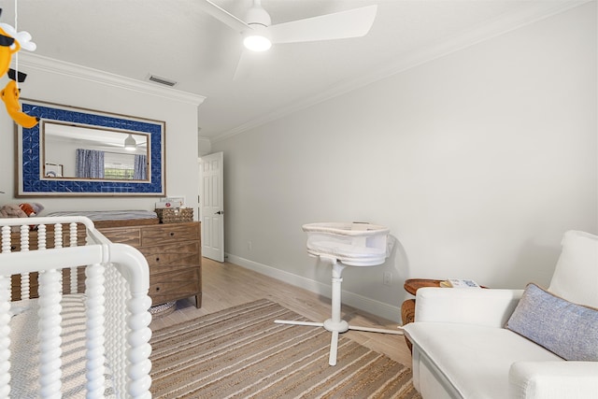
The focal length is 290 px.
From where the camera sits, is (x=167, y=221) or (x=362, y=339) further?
(x=167, y=221)

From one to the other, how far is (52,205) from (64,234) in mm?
564

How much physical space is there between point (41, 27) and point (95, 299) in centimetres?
233

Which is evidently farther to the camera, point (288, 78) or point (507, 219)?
point (288, 78)

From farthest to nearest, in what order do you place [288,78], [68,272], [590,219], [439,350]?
[288,78] → [68,272] → [590,219] → [439,350]

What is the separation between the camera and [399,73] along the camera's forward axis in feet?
8.32

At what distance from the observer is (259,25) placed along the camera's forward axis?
1.52m

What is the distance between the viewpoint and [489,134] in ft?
6.59

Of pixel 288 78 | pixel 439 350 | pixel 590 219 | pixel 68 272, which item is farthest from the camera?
pixel 288 78

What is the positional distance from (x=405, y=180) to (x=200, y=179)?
4028mm

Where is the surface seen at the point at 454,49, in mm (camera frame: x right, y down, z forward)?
(1185, -1139, 2186)

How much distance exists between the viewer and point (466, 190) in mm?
2123

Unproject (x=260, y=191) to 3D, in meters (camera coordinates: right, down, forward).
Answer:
(-0.56, -0.12, 4.18)

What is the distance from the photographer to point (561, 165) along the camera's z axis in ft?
5.69

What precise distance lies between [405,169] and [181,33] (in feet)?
6.70

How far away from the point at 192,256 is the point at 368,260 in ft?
5.66

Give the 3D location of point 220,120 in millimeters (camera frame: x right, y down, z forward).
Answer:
(-1151, -1158, 4184)

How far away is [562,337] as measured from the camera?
3.80 feet

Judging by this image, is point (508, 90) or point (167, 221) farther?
point (167, 221)

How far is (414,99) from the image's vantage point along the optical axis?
2.44 m

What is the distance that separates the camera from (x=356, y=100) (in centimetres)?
289

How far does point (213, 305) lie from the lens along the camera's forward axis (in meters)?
2.97

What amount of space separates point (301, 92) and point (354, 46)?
3.30ft
